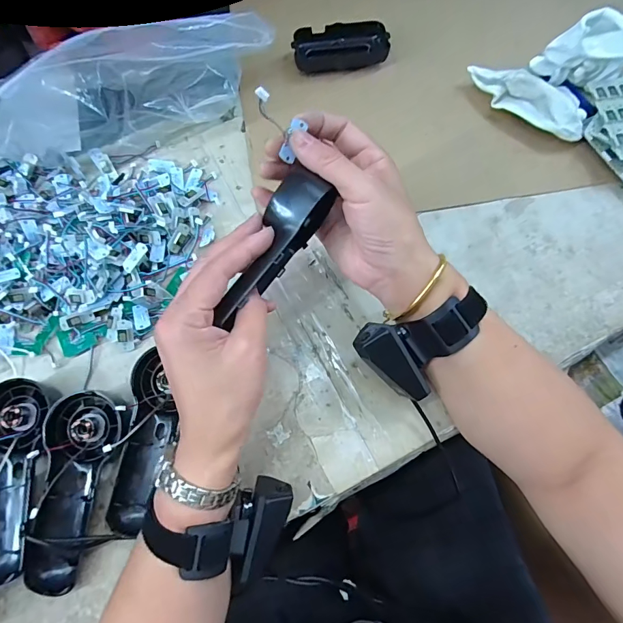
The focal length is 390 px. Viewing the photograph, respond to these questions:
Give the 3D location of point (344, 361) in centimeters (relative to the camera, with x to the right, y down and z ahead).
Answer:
(3.1, 4.7, 36.2)

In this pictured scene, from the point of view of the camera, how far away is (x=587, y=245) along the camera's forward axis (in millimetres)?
401

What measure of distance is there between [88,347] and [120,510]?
0.149m

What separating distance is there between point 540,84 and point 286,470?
0.465 m

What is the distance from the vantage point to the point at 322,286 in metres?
0.387

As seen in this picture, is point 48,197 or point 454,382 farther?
point 48,197

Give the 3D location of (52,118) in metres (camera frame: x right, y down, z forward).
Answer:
(-0.262, -0.195, 0.394)

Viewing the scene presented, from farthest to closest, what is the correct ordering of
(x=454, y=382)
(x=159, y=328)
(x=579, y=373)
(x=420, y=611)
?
(x=579, y=373)
(x=420, y=611)
(x=454, y=382)
(x=159, y=328)

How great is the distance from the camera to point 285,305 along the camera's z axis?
1.258 ft

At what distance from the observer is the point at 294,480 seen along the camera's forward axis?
332mm

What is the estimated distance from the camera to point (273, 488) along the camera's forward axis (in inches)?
11.58

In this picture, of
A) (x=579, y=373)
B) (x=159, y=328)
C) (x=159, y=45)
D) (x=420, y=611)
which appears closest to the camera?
(x=159, y=328)

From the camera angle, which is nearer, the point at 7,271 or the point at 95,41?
the point at 95,41

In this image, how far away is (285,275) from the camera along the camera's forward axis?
1.282 feet

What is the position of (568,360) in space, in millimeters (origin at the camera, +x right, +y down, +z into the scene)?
(242, 46, 366)

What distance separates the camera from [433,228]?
408 mm

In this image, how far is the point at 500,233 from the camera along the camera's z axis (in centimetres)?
40.6

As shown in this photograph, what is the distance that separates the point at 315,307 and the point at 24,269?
279 millimetres

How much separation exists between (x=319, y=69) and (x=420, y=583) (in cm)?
58.7

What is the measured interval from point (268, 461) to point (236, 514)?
0.063 m

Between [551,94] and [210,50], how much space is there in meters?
0.352

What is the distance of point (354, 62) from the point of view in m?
0.468

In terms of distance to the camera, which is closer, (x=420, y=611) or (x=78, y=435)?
(x=78, y=435)
